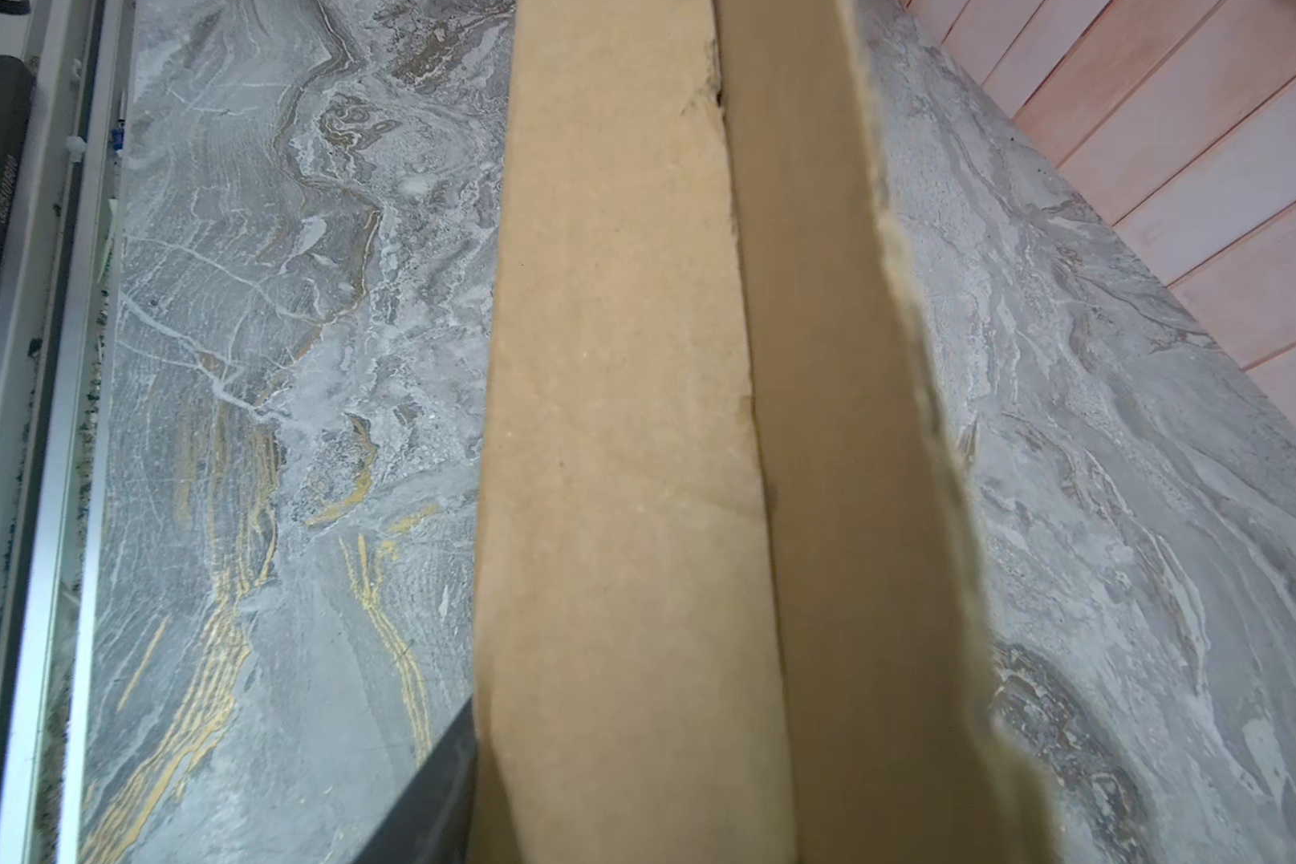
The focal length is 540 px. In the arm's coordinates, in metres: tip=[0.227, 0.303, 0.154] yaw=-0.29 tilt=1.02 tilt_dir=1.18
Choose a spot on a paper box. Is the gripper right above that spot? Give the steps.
Paper box: pixel (621, 437)
Where the gripper would land: (559, 738)
Offset right in the picture ≈ -0.006 m (as if seen from straight overhead; perspective puts the point's pixel right of the landing spot)
Offset up in the picture ≈ 0.032 m
Picture right, in the arm's axes = (cos(yaw), sin(yaw)) = (cos(-0.29), sin(-0.29)) = (0.958, -0.286)
Picture up, in the arm's axes = (-sin(yaw), cos(yaw)) = (0.286, 0.958)
Move = offset right × picture right + offset up × picture up = -0.006 × (0.958, -0.286) + 0.032 × (0.286, 0.958) = (0.003, 0.032) m
New position = tip + move = (0.227, 0.303) + (0.003, 0.032) = (0.230, 0.335) m
Distance to move = √(0.003² + 0.032²) = 0.032 m
Lined up (within 0.02 m)? 0.032 ≥ 0.02, so no
